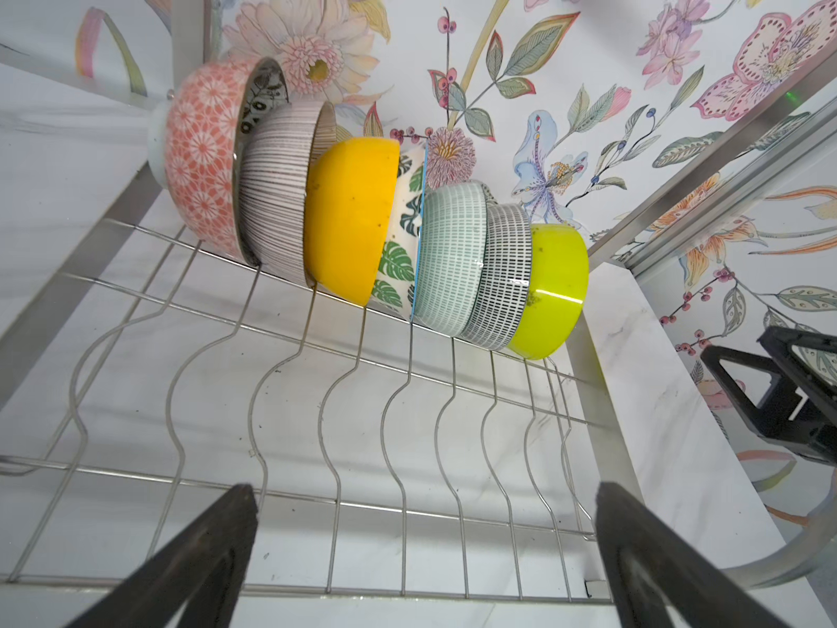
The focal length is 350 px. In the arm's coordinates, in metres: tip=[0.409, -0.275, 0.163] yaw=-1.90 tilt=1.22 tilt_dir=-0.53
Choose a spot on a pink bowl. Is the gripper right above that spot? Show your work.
Pink bowl: pixel (230, 90)
Where the gripper would land: (300, 566)
Offset right in the image ~ -0.102 m
Offset up in the image ~ 0.168 m
Image right, in the arm's axes = (cos(yaw), sin(yaw)) = (cos(-1.90), sin(-1.90)) = (-0.323, -0.946)
Image up, in the arm's axes = (-sin(yaw), cos(yaw)) = (0.946, -0.323)
Move = offset right * image right + offset up * image up = -0.102 * (-0.323, -0.946) + 0.168 * (0.946, -0.323) = (0.192, 0.042) m
New position = tip + move = (0.409, -0.275) + (0.192, 0.042) = (0.601, -0.233) m
Distance to move = sqrt(0.192**2 + 0.042**2) = 0.197 m
Lined up (within 0.02 m)? 0.197 >= 0.02, so no
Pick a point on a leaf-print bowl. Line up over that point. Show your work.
Leaf-print bowl: pixel (398, 262)
Where the gripper would land: (300, 566)
Offset right in the image ~ 0.007 m
Offset up in the image ~ 0.140 m
Image right, in the arm's axes = (cos(yaw), sin(yaw)) = (cos(-1.90), sin(-1.90)) = (-0.323, -0.946)
Image up, in the arm's axes = (-sin(yaw), cos(yaw)) = (0.946, -0.323)
Move = offset right * image right + offset up * image up = 0.007 * (-0.323, -0.946) + 0.140 * (0.946, -0.323) = (0.130, -0.052) m
New position = tip + move = (0.409, -0.275) + (0.130, -0.052) = (0.539, -0.327) m
Distance to move = sqrt(0.130**2 + (-0.052)**2) = 0.140 m
Already lined up (within 0.02 m)? 0.140 >= 0.02, so no
